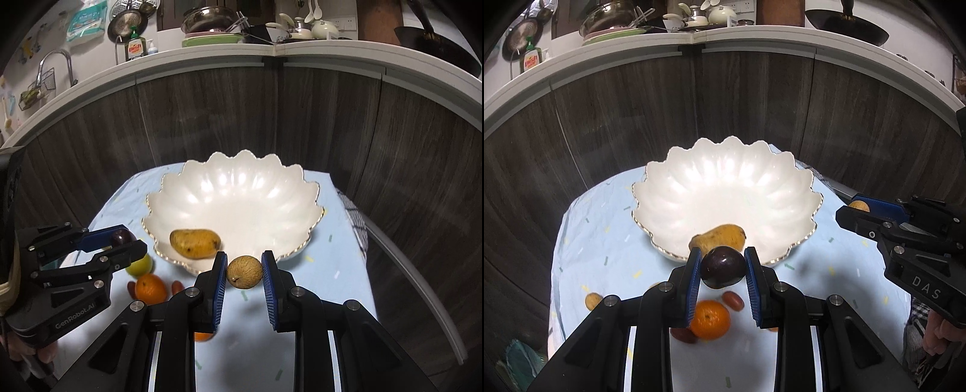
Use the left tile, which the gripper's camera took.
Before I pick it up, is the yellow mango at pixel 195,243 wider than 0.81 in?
yes

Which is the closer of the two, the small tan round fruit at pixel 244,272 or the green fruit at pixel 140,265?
the small tan round fruit

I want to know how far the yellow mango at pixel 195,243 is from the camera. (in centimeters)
24.1 cm

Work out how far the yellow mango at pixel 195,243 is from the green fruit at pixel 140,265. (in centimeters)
9.2 cm

